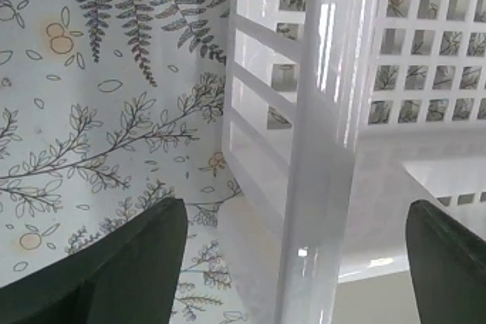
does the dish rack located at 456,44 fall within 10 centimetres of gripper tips no
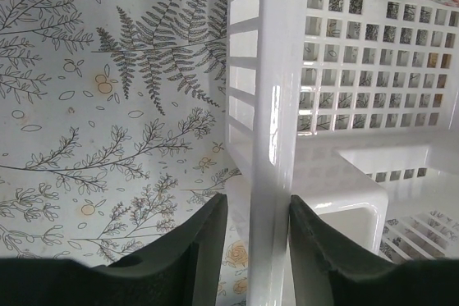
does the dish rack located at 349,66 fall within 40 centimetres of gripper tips yes
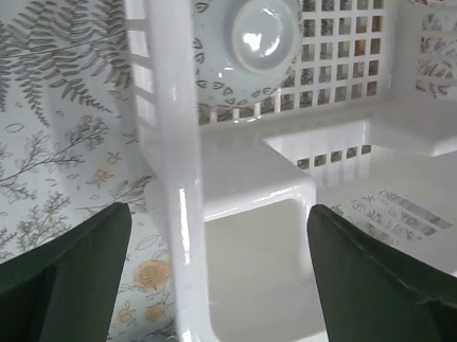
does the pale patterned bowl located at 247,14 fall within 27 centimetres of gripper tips yes
